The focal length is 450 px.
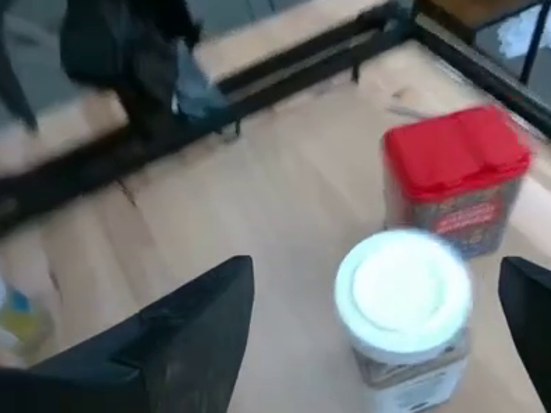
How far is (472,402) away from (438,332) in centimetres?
25.9

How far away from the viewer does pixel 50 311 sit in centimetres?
47.6

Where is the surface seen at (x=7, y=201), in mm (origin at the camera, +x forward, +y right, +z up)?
(548, -297, 6)

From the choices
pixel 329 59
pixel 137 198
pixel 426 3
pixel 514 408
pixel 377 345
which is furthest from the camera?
pixel 426 3

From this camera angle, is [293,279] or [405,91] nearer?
[293,279]

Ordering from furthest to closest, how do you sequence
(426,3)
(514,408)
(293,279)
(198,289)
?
(426,3) → (293,279) → (514,408) → (198,289)

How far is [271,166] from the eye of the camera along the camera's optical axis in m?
0.533

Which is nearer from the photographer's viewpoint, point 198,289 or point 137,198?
point 198,289

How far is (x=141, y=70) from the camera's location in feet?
1.560

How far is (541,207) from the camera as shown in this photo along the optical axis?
426mm

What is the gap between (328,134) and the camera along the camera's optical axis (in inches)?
21.49

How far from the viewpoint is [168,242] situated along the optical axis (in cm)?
49.7

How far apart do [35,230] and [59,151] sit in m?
0.119

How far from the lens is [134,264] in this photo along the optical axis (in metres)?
0.489

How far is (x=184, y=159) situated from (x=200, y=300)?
1.636ft

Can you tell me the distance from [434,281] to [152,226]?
1.356ft

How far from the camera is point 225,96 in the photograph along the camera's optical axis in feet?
1.973

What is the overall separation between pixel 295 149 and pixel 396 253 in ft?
1.300

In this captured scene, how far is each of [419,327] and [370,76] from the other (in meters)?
0.512

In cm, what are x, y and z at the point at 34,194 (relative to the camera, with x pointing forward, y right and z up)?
(52.9, -26.0, 1.3)

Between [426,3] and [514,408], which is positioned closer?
[514,408]

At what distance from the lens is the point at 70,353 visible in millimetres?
67

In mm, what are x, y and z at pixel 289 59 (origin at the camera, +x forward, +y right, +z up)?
(621, 21, 203)
